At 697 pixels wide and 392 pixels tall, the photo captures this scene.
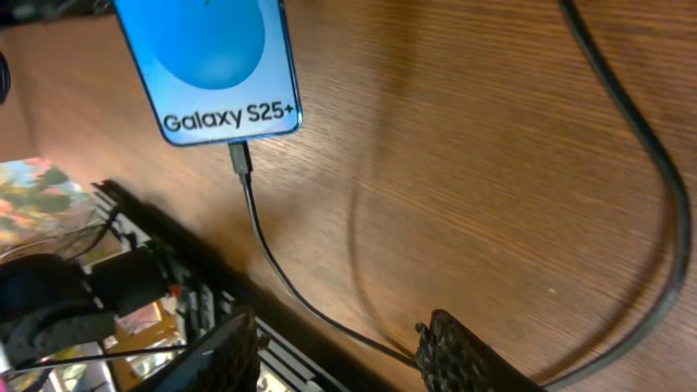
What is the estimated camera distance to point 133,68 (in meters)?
0.36

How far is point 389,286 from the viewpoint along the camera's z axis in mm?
234

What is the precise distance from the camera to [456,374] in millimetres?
72

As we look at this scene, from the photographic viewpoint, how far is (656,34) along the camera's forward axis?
124mm

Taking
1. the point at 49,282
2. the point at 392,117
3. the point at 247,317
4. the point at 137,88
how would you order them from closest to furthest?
the point at 247,317 → the point at 392,117 → the point at 49,282 → the point at 137,88

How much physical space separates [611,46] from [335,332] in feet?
0.82

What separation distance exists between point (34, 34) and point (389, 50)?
604 millimetres

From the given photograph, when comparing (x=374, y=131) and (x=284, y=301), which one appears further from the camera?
(x=284, y=301)

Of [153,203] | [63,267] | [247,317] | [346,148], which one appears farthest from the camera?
[153,203]

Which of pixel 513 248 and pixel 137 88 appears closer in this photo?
pixel 513 248

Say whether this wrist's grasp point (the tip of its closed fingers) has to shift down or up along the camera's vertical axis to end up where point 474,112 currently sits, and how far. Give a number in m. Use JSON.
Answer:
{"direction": "up", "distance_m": 0.074}

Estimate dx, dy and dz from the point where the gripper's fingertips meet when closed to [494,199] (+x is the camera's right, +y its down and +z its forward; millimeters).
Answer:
(74, -33, 80)

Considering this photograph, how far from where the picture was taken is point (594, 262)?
0.16m

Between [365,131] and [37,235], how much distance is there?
2497 millimetres

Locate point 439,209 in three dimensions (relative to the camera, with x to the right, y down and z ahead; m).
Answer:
(0.052, 0.008, 0.195)

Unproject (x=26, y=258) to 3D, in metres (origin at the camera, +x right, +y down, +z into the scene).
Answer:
(-0.286, 0.057, 0.314)

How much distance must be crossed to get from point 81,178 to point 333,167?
0.55m

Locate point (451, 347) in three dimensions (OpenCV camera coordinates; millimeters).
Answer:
(22, 32, 74)

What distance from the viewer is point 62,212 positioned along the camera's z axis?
2053mm

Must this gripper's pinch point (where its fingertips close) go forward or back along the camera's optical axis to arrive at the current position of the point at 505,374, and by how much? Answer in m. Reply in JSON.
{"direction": "back", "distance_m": 0.034}

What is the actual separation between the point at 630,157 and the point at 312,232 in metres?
0.19

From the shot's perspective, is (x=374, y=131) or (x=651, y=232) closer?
(x=651, y=232)

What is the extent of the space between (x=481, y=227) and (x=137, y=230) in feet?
1.25

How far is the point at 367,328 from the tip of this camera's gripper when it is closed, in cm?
17.6

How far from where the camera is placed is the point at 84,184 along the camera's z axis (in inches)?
22.81

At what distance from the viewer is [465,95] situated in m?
0.17

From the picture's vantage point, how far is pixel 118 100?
0.41m
